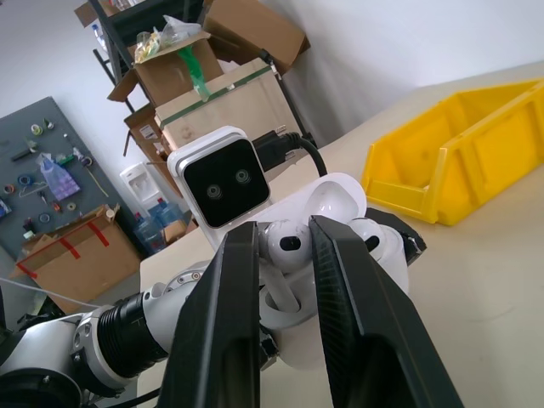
Estimate how far from the lens the earbud seen at (284, 246) is. Report lengths in millimetres.
Answer:
98
Quick one: depth of the spot at pixel (127, 320) in millimetres?
Answer:
240
What's the distance to the spot at pixel (180, 314) from the camera position in millimetres?
Answer:
66
Check which of the spot at pixel (207, 188) and the spot at pixel (472, 97) is farther from the camera.
Answer:
spot at pixel (472, 97)
